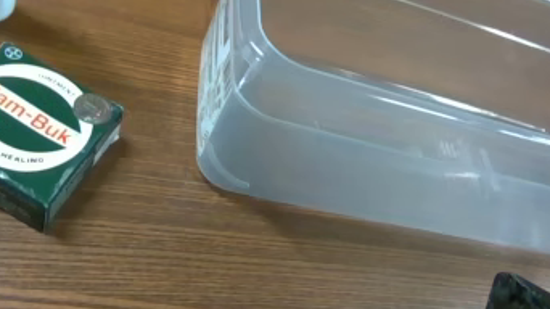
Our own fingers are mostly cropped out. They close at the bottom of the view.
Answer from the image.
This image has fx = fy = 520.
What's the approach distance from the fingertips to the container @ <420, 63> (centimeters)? 27.1 centimeters
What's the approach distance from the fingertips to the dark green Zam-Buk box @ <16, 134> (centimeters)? 11.9 centimeters
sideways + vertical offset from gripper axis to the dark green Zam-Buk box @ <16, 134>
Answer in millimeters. 91 millimeters to the left, then 31 millimeters down
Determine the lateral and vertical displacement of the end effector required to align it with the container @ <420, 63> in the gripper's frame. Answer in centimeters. 12.7 centimeters to the right, then 5.6 centimeters down
